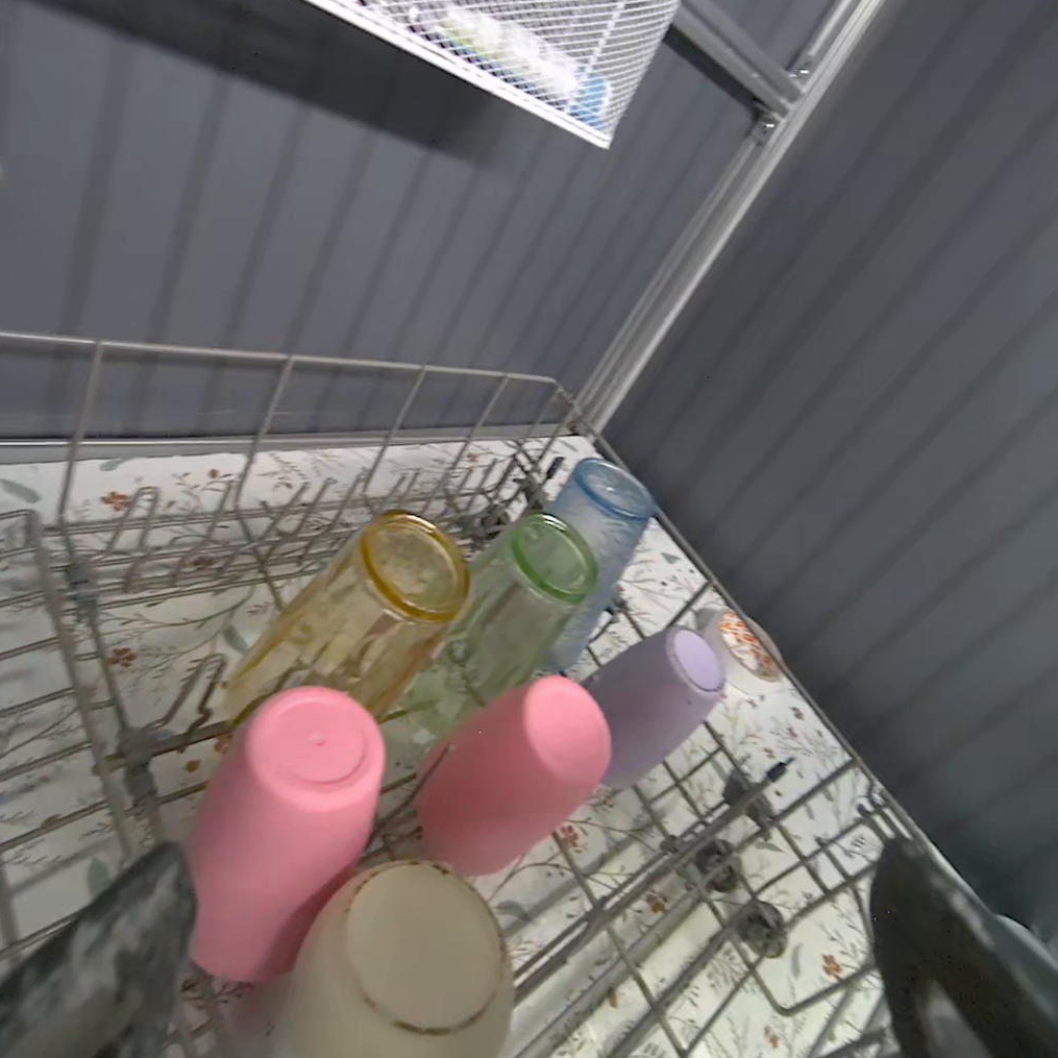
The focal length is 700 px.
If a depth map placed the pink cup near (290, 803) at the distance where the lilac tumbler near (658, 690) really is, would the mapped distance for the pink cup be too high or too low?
Too high

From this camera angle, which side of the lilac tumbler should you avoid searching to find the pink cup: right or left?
Right

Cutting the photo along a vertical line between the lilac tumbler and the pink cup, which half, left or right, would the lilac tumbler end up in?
Right

